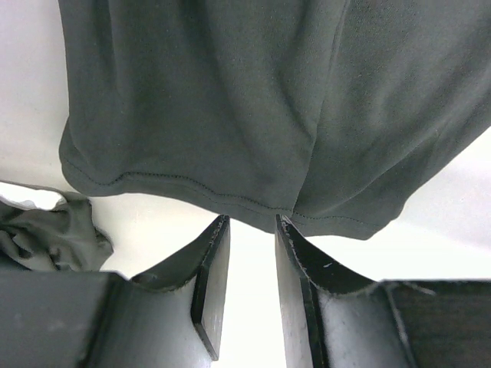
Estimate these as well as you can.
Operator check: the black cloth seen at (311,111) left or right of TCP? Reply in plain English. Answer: To grasp the black cloth seen at (311,111), the jaws have to slide right.
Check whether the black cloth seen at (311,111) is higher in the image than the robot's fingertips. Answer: Yes.
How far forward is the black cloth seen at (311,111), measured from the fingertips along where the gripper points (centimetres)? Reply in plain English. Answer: Only counting the approach direction, the black cloth seen at (311,111) is forward of the fingertip plane by 3.3 centimetres.
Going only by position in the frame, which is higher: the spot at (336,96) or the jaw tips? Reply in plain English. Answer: In the frame, the spot at (336,96) appears higher than the jaw tips.
